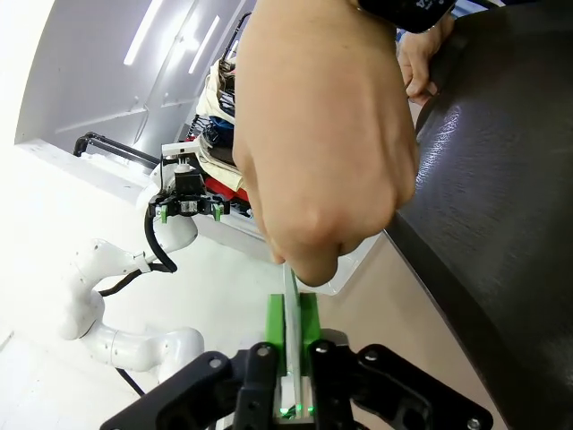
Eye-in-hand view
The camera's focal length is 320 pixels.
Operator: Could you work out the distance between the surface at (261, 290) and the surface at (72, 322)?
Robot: approx 1336 millimetres
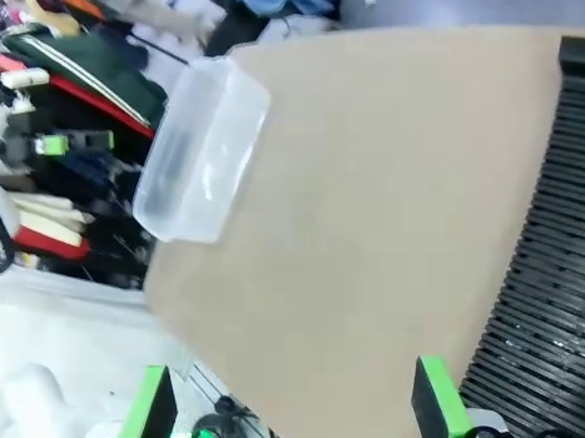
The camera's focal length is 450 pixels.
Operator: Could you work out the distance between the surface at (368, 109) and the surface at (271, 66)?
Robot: approx 292 millimetres
